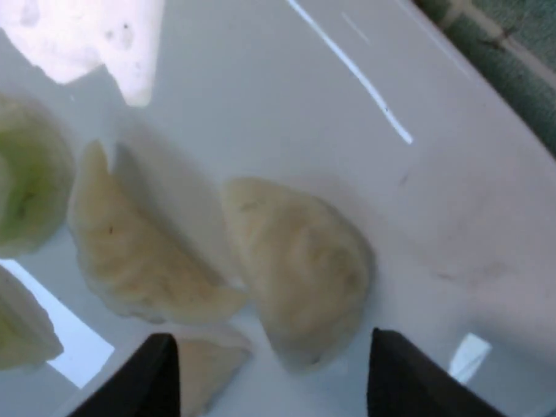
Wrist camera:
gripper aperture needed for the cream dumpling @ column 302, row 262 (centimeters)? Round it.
Roughly 3cm

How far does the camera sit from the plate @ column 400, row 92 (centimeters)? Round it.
Roughly 13cm

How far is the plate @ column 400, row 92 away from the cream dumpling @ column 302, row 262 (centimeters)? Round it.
Roughly 5cm

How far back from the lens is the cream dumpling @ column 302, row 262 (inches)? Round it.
Roughly 6in

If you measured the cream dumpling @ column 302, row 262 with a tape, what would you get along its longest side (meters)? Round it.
Roughly 0.05m

